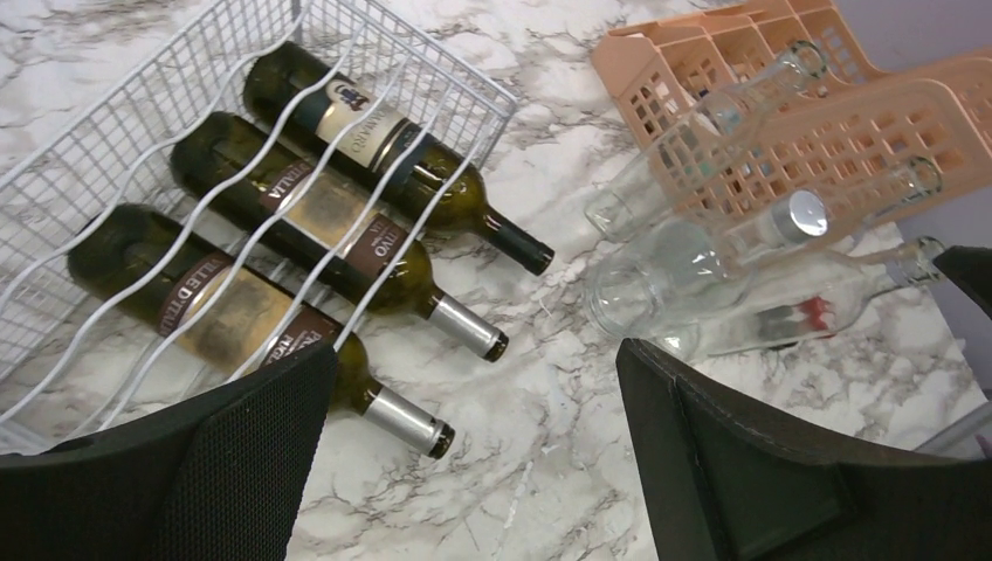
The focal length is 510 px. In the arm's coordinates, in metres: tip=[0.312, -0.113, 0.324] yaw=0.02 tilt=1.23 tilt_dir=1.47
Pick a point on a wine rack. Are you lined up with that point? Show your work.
Wine rack: pixel (42, 324)
Spot straight below the gripper: (386, 419)
Gap right in the picture ≈ -0.251 m
Gap up in the picture ≈ 0.067 m
Picture right, in the arm's axes = (cos(yaw), sin(yaw)) = (cos(0.02), sin(0.02)) = (1.000, 0.020)
Picture up, in the arm's axes = (-sin(yaw), cos(yaw)) = (-0.020, 1.000)
Move = gap right × picture right + gap up × picture up = -0.251 × (1.000, 0.020) + 0.067 × (-0.020, 1.000) = (-0.252, 0.062) m
New position = tip + move = (0.312, -0.113) + (-0.252, 0.062) = (0.060, -0.051) m
Distance to move = √((-0.252)² + 0.062²) = 0.260 m
Lined up (within 0.02 m)? 0.260 ≥ 0.02, so no
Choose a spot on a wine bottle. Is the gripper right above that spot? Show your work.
Wine bottle: pixel (122, 250)
Spot straight below the gripper: (386, 419)
Gap right in the picture ≈ -0.179 m
Gap up in the picture ≈ 0.100 m
Picture right, in the arm's axes = (cos(yaw), sin(yaw)) = (cos(0.02), sin(0.02)) = (1.000, 0.020)
Picture up, in the arm's axes = (-sin(yaw), cos(yaw)) = (-0.020, 1.000)
Move = gap right × picture right + gap up × picture up = -0.179 × (1.000, 0.020) + 0.100 × (-0.020, 1.000) = (-0.181, 0.096) m
New position = tip + move = (0.312, -0.113) + (-0.181, 0.096) = (0.131, -0.017) m
Distance to move = √((-0.181)² + 0.096²) = 0.205 m
Lined up (within 0.02 m)? 0.205 ≥ 0.02, so no
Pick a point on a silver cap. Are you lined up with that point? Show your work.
Silver cap: pixel (797, 209)
Spot straight below the gripper: (386, 419)
Gap right in the picture ≈ 0.228 m
Gap up in the picture ≈ 0.117 m
Picture right, in the arm's axes = (cos(yaw), sin(yaw)) = (cos(0.02), sin(0.02)) = (1.000, 0.020)
Picture up, in the arm's axes = (-sin(yaw), cos(yaw)) = (-0.020, 1.000)
Move = gap right × picture right + gap up × picture up = 0.228 × (1.000, 0.020) + 0.117 × (-0.020, 1.000) = (0.226, 0.122) m
New position = tip + move = (0.312, -0.113) + (0.226, 0.122) = (0.538, 0.009) m
Distance to move = √(0.226² + 0.122²) = 0.257 m
Lined up (within 0.02 m)? 0.257 ≥ 0.02, so no
